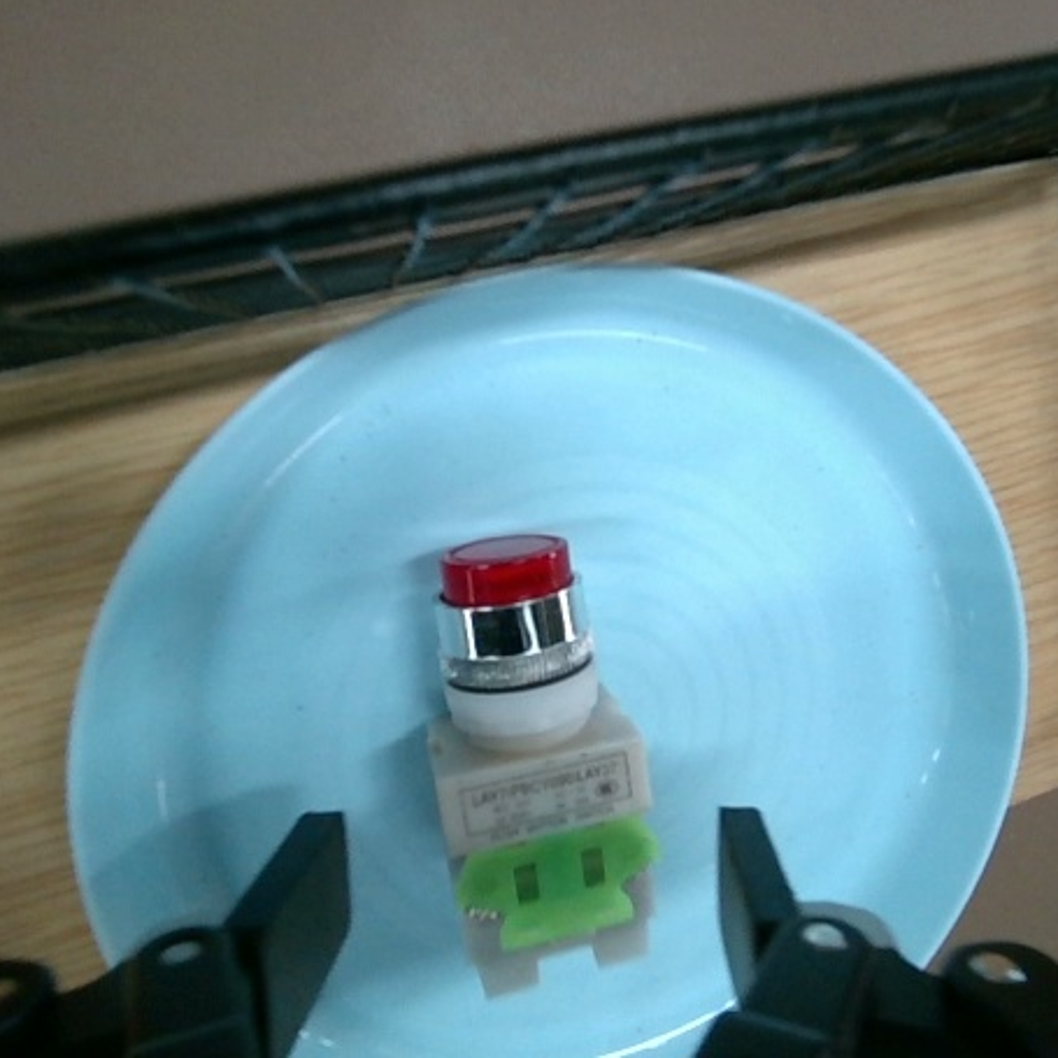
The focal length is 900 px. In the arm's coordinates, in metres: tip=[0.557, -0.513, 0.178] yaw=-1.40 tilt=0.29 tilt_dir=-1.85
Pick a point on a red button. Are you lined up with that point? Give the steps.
Red button: at (529, 745)
Spot straight below the gripper: (525, 825)
Error right in the picture ≈ 0.002 m
Error up in the picture ≈ 0.014 m
Picture right, in the arm's axes = (cos(yaw), sin(yaw)) = (cos(-1.40), sin(-1.40)) = (0.170, -0.985)
Picture up, in the arm's axes = (-sin(yaw), cos(yaw)) = (0.985, 0.170)
Move = error right · picture right + error up · picture up = 0.002 · (0.170, -0.985) + 0.014 · (0.985, 0.170) = (0.014, 0.000) m
Goal = tip + move = (0.557, -0.513) + (0.014, 0.000) = (0.571, -0.513) m
Distance to move = √(0.014² + 0.000²) = 0.014 m
Lined up (within 0.02 m)? 0.014 < 0.02, so yes
